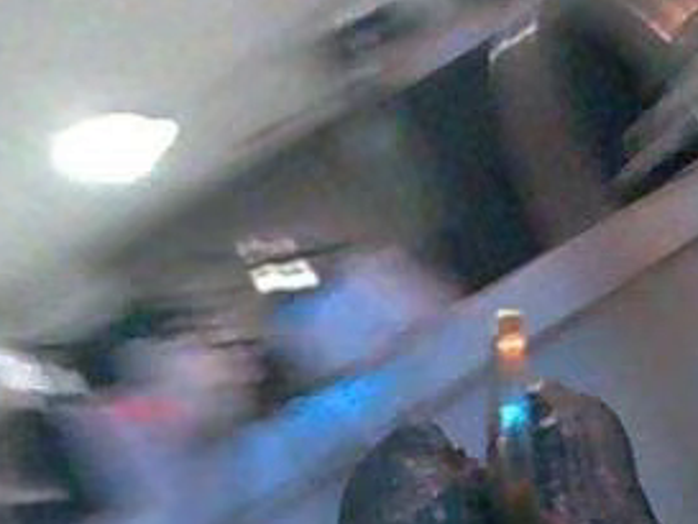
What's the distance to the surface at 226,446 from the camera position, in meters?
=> I'd estimate 0.547 m.
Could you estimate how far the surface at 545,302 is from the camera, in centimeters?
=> Estimated at 55.0 cm.
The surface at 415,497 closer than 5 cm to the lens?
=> No
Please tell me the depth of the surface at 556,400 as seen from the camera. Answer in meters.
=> Looks like 0.094 m.
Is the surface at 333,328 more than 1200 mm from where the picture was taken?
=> No
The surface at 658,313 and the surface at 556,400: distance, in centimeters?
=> About 49.5 cm apart.
